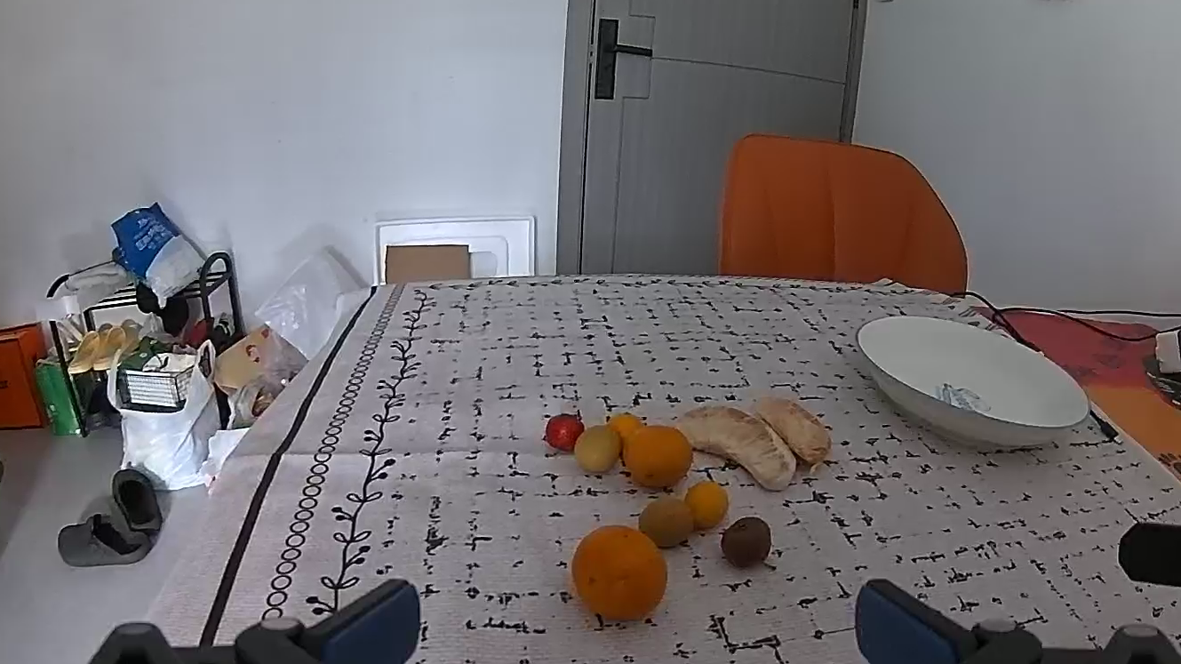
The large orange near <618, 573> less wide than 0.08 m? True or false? True.
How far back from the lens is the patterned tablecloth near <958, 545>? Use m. 0.345 m.
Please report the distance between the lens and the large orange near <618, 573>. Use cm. 27.5 cm.
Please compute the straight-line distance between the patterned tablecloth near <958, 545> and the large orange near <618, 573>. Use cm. 20.4 cm.
